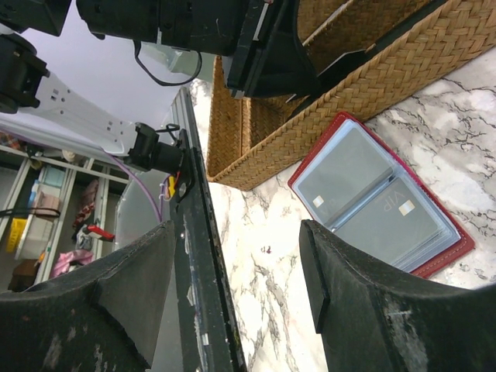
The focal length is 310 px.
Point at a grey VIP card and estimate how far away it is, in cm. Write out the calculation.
Position in the image: (393, 224)
Edge pixels: (366, 204), (407, 251)
Size in pixels = √((407 - 366)² + (251 - 204)²) = 62 px
True size ≈ 5.2 cm
Distance from the camera = focal length · true size / size in pixels = 310 · 5.2 / 62 = 26.0 cm
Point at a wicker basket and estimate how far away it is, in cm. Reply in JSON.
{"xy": [459, 31], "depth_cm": 20.7}
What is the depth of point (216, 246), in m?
0.500
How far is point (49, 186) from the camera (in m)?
2.517
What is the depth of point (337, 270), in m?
0.093
